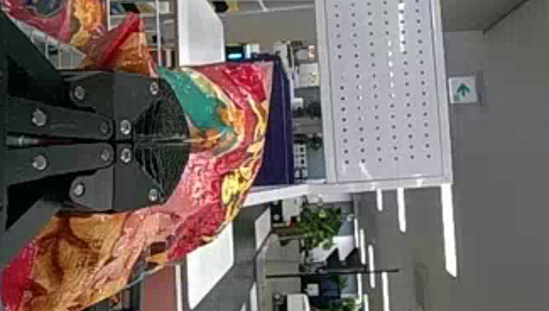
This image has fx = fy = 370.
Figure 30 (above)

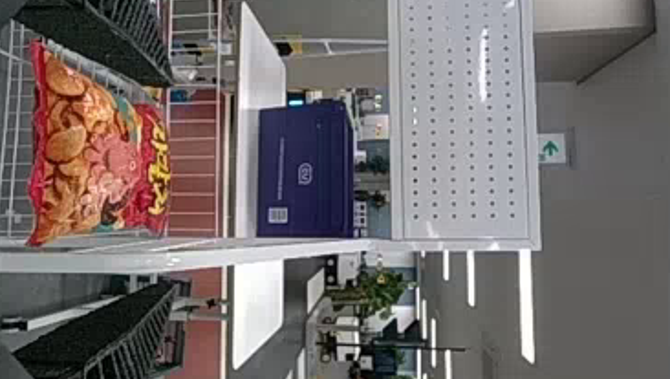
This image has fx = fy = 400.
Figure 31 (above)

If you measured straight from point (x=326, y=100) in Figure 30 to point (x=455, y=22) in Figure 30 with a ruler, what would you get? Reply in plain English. They're about 2.61 m apart.
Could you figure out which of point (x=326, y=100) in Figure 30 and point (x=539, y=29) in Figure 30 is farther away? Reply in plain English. I'd go with point (x=539, y=29) in Figure 30.
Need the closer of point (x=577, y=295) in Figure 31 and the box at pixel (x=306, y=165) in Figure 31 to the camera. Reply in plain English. The box at pixel (x=306, y=165) in Figure 31.
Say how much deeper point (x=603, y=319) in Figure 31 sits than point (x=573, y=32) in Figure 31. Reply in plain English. Looks like 0.47 m.
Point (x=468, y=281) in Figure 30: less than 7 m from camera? yes
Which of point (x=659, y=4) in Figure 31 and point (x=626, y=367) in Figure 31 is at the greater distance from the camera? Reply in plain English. The farther one is point (x=626, y=367) in Figure 31.
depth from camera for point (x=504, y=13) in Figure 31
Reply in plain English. Somewhere near 0.54 m.
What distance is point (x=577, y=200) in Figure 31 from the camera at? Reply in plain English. Close to 2.90 m.
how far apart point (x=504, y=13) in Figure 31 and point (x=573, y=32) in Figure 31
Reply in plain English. approx 2.00 m
